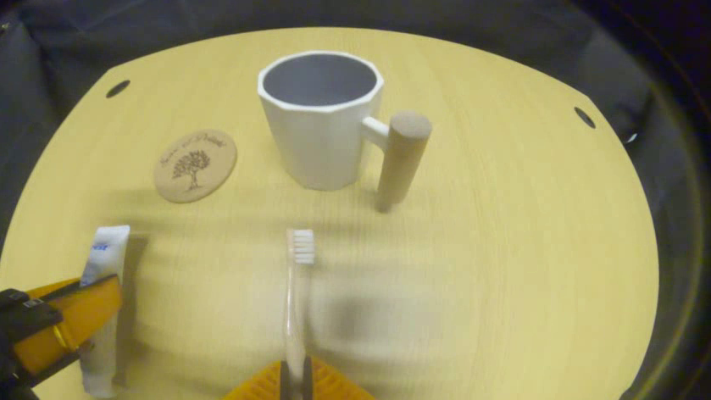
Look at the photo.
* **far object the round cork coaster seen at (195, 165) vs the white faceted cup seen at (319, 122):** The round cork coaster
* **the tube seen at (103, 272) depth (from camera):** 133 millimetres
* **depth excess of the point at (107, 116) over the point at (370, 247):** 79 millimetres
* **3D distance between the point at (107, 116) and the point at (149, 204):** 251 millimetres
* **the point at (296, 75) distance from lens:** 186 millimetres
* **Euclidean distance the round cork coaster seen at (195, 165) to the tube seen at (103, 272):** 139 millimetres
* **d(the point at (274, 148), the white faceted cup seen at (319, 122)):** 113 millimetres
